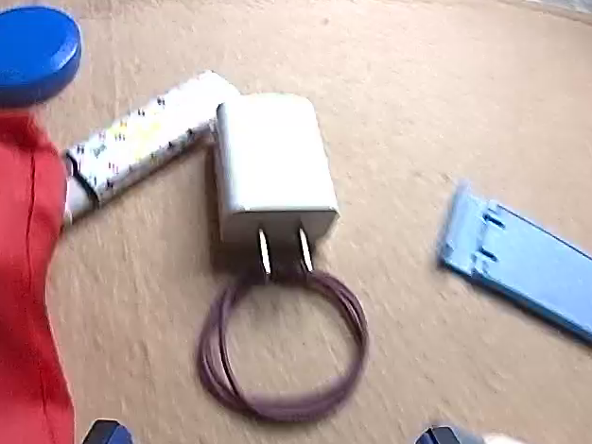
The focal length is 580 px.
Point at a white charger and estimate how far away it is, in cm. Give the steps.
Location: (278, 200)
Edge pixels: (219, 186), (332, 181)
Size in the image = √((332 - 219)² + (186 - 181)²) = 113 px
Real size ≈ 3.5 cm
Depth = focal length × real size / size in the image = 580 × 3.5 / 113 = 18.0 cm
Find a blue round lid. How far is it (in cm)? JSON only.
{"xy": [21, 55], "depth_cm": 19.7}
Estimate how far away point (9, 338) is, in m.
0.130
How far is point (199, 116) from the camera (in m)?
0.200
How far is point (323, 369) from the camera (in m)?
0.176
